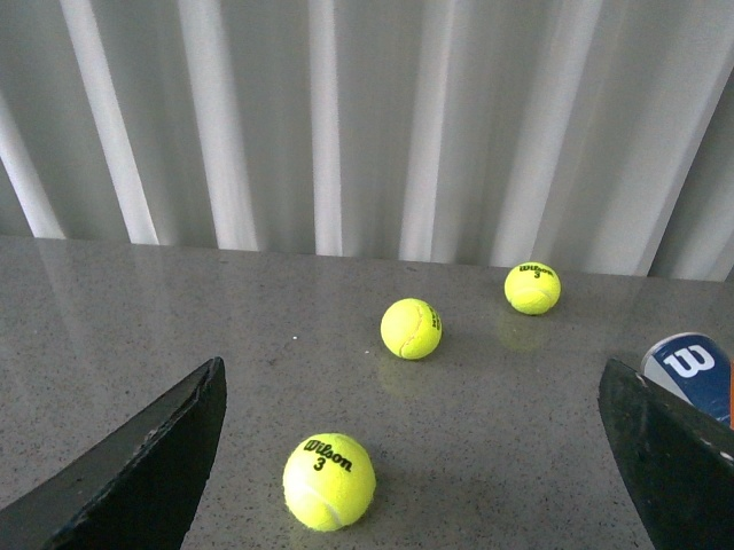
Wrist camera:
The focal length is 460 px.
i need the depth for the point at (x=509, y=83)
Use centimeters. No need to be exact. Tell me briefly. 58 cm or so.
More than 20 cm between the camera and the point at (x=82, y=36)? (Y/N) Y
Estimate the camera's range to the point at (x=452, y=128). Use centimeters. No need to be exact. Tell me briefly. Somewhere near 59 cm.
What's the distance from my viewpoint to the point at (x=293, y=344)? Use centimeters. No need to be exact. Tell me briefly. Approximately 52 cm.
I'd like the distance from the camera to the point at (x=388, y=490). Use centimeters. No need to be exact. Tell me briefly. The depth is 37 cm.
